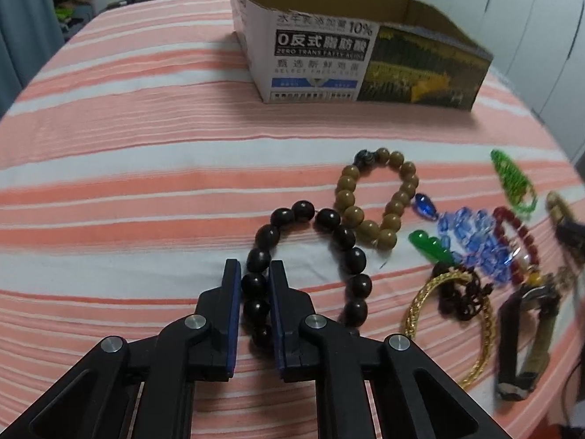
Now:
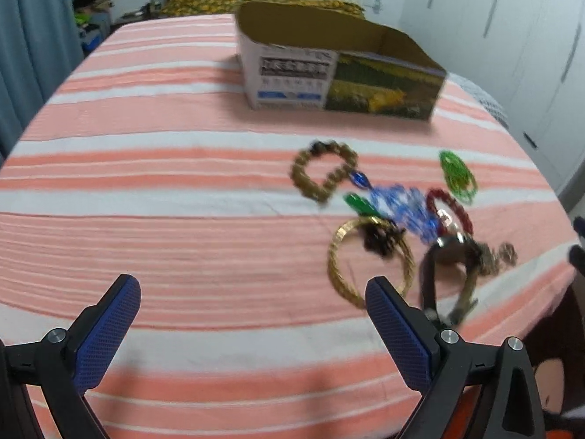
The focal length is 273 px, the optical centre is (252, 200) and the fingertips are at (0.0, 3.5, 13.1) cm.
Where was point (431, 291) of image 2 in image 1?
[511, 358]
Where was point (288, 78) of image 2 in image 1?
[314, 59]
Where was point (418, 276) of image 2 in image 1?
[495, 337]
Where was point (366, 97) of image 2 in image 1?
[409, 83]
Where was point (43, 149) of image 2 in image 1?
out of view
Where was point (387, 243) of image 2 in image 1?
[468, 305]
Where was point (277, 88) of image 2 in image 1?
[298, 72]
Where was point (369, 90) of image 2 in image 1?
[413, 74]
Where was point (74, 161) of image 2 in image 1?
[28, 202]
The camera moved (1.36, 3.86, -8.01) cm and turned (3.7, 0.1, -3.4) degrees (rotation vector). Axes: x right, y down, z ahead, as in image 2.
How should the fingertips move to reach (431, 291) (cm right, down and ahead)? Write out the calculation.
Same point in image 1: (511, 358)
Lens distortion: too large to triangulate
Depth by eye: about 15.1 cm
Right of the camera: about 12.4 cm
Down from the camera: about 6.3 cm
From the fingertips = (right, down, depth) - fingertips = (12.4, 6.3, 15.1) - (0.0, 3.5, 13.1) = (12.4, 2.8, 2.0) cm
Between the fingers? no
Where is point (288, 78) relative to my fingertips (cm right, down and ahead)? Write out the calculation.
Same point in image 1: (314, 59)
Lens distortion: too large to triangulate
Depth by eye: about 27.0 cm
Right of the camera: about 3.9 cm
Down from the camera: about -13.1 cm
From the fingertips = (right, down, depth) - fingertips = (3.9, -13.1, 27.0) - (0.0, 3.5, 13.1) = (3.9, -16.6, 13.9) cm
Between the fingers? no
